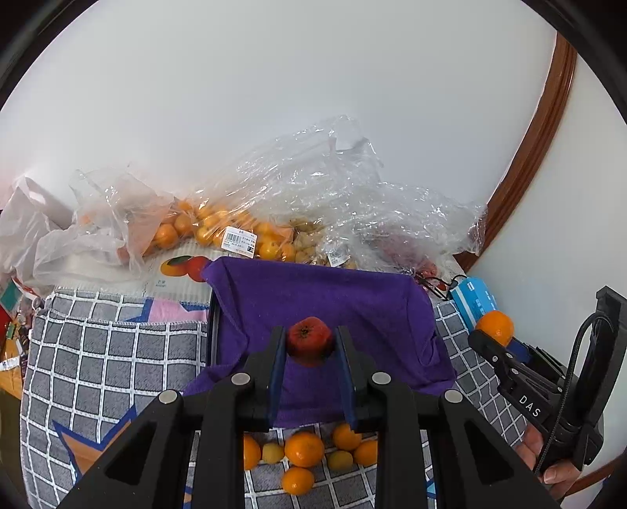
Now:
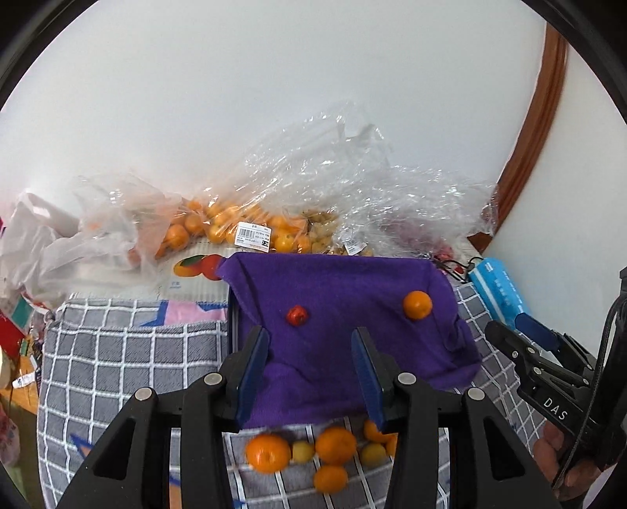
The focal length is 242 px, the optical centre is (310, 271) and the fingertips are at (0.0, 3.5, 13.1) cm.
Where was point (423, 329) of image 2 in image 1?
[399, 342]
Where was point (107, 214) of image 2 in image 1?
[100, 210]
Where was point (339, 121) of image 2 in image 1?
[331, 136]
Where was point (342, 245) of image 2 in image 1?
[325, 256]
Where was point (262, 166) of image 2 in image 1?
[253, 173]
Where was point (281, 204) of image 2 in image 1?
[268, 211]
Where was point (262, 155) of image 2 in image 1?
[254, 162]
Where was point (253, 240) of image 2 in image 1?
[239, 245]
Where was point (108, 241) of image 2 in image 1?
[100, 237]
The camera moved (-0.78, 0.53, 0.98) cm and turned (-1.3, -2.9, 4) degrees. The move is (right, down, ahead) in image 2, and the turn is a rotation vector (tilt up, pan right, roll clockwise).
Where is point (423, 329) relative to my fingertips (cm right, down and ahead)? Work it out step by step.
Same point in image 1: (399, 342)
Lens distortion: too large to triangulate
Estimated depth: about 32.3 cm
Right of the camera: about 16.8 cm
Down from the camera: about 8.5 cm
From the fingertips = (right, down, depth) - fingertips = (16.8, 8.5, 32.3) - (0.0, 3.5, 13.1) = (16.8, 5.0, 19.2) cm
Would closing now pinch that exact spot? no
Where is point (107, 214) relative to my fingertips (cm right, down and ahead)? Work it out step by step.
Same point in image 1: (100, 210)
Lens distortion: too large to triangulate
Estimated depth: about 17.8 cm
Right of the camera: about -20.9 cm
Down from the camera: about -5.9 cm
From the fingertips = (right, down, depth) - fingertips = (-20.9, -5.9, 17.8) - (0.0, 3.5, 13.1) = (-20.9, -9.4, 4.7) cm
Would closing now pinch that exact spot? no
